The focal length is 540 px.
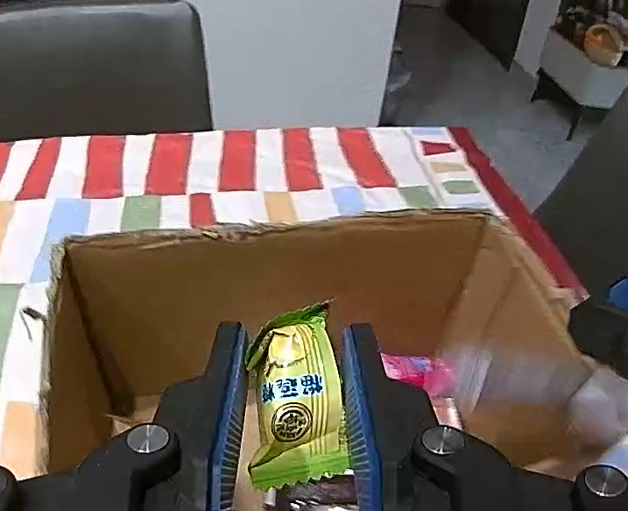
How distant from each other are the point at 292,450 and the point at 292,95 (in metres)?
1.38

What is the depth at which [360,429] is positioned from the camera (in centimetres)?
9.0

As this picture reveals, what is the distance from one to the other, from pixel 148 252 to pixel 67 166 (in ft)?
1.07

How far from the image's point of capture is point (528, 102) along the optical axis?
240.9 centimetres

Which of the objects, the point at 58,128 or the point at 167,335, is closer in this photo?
the point at 167,335

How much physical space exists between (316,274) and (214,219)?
221 mm

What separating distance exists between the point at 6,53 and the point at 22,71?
0.113 ft

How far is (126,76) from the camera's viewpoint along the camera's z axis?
2.042 feet

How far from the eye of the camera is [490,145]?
2051mm

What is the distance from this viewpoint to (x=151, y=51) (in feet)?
2.03

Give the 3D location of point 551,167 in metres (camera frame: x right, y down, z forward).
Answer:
(0.961, -0.335, 2.005)

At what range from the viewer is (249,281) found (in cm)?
27.4

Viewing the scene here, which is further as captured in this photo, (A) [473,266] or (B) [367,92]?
(B) [367,92]

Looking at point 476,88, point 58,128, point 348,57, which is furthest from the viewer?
point 476,88

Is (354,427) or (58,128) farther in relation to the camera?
(58,128)

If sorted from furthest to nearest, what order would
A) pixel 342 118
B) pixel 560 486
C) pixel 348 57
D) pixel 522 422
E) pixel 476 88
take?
pixel 476 88
pixel 342 118
pixel 348 57
pixel 522 422
pixel 560 486

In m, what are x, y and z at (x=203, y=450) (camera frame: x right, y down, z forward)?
(-0.018, 0.032, 0.084)

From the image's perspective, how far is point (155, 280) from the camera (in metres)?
0.26

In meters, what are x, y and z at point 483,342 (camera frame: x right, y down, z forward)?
(0.101, 0.053, 0.308)

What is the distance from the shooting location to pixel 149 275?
256mm

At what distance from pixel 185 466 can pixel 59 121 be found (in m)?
0.65

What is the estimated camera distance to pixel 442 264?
301 mm
